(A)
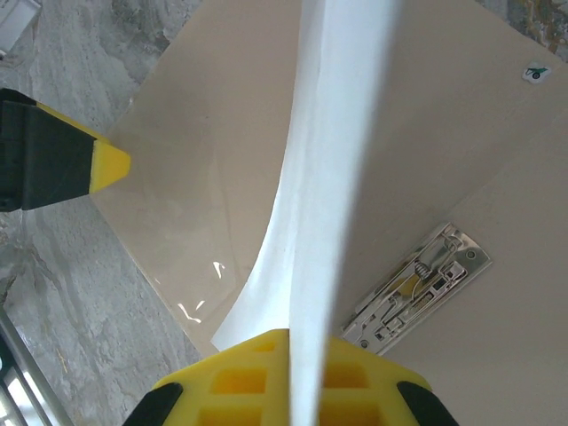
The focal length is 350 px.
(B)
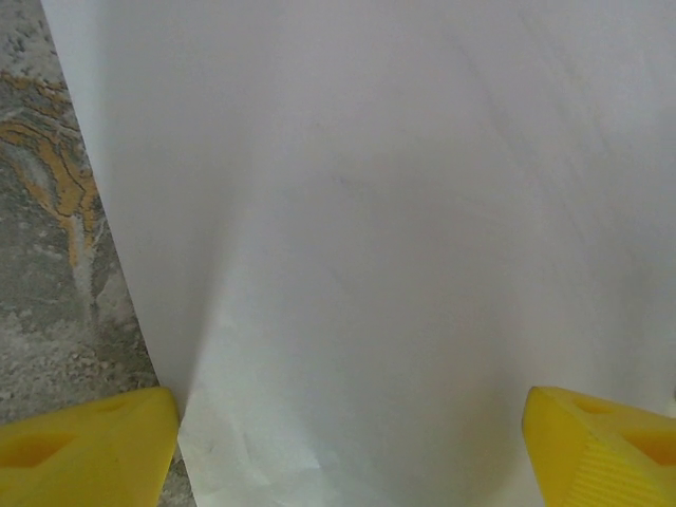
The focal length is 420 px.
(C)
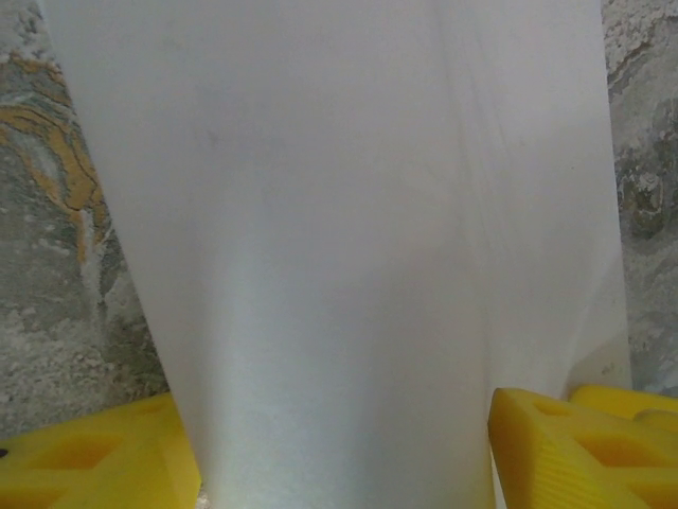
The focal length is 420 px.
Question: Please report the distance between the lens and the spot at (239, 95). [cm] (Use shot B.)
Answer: 9.6 cm.

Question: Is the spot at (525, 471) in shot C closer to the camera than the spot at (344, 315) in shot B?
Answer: Yep.

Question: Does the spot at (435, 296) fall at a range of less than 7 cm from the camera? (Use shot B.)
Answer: Nope.

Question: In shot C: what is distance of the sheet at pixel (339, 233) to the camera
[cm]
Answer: 8.4 cm.

